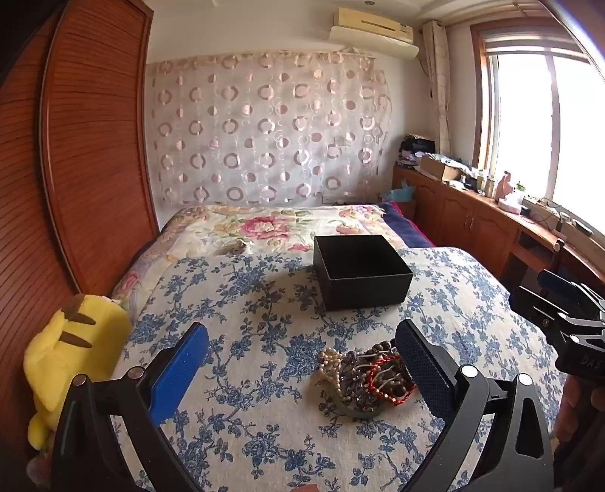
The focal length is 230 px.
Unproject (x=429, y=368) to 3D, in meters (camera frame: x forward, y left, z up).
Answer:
(0.070, -0.047, -0.041)

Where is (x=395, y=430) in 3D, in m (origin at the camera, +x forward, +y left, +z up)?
(0.171, -0.093, -0.172)

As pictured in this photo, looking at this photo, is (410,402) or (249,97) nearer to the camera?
(410,402)

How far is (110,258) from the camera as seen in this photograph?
73.6 centimetres

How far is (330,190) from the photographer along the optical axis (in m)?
2.195

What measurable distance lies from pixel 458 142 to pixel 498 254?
1226 mm

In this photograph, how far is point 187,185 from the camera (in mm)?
1943

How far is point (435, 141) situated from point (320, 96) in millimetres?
1175

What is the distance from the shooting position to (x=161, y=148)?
1707mm

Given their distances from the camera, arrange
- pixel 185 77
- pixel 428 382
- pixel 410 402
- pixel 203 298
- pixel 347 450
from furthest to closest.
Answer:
pixel 185 77
pixel 203 298
pixel 410 402
pixel 347 450
pixel 428 382

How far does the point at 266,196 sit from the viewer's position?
7.024 ft

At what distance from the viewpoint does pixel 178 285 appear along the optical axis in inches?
14.30

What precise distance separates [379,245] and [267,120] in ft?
6.126

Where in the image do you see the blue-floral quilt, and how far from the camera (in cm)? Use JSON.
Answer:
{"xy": [246, 302], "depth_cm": 33.6}

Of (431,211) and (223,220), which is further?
(431,211)

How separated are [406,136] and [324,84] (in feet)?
3.163

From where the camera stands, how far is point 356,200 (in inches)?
88.47

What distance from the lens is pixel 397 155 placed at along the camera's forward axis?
2.090 m
